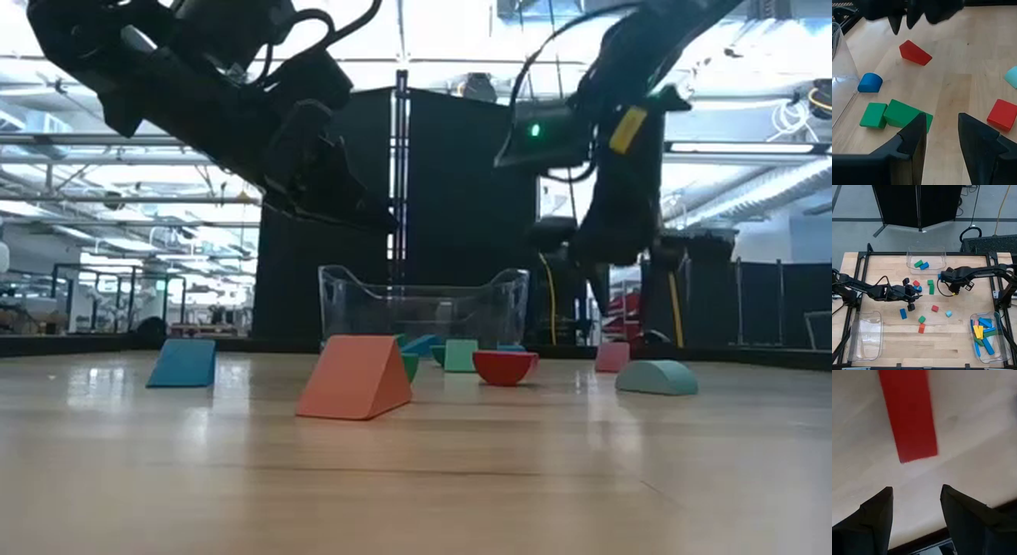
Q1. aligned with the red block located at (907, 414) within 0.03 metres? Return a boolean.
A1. False

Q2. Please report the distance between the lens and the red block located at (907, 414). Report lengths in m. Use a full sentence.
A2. The camera's distance to the red block located at (907, 414) comes out to 0.106 metres.

